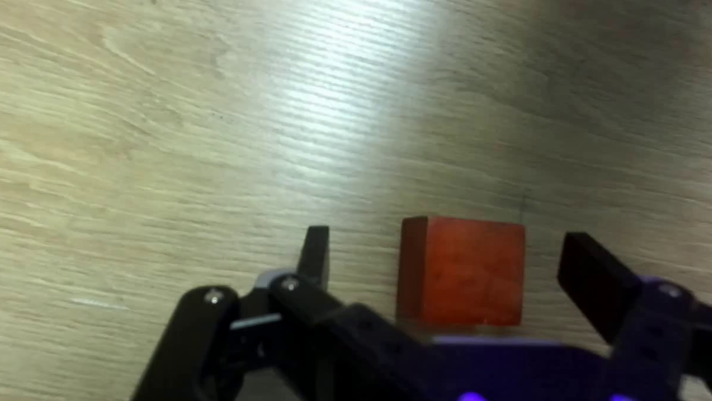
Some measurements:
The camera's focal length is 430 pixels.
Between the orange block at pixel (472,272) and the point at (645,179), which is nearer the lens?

The orange block at pixel (472,272)

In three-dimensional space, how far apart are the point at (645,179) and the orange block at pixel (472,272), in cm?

12.1 centimetres

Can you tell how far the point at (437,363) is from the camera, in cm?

8.1 centimetres

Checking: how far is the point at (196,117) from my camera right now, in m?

0.199 metres

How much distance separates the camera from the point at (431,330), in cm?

19.3 centimetres

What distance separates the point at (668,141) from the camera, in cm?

22.7 centimetres

